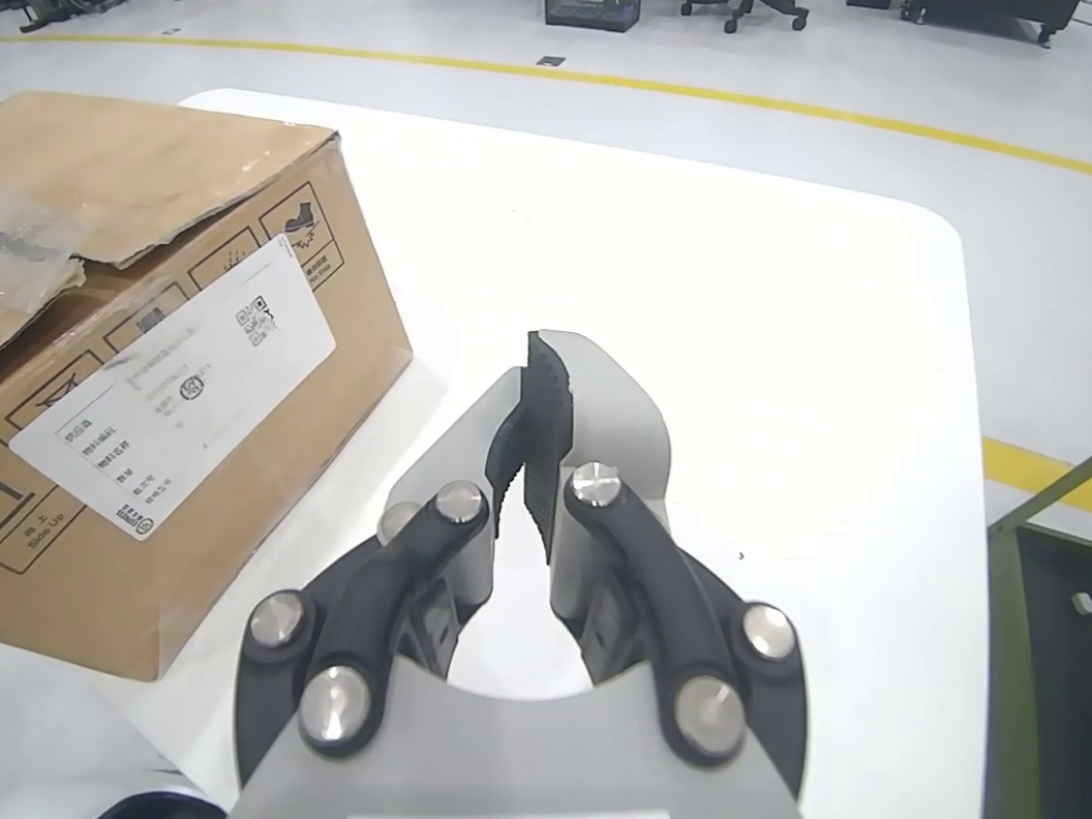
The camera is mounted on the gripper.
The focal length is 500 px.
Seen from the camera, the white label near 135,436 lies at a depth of 0.18 m.
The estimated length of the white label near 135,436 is 0.12 m.
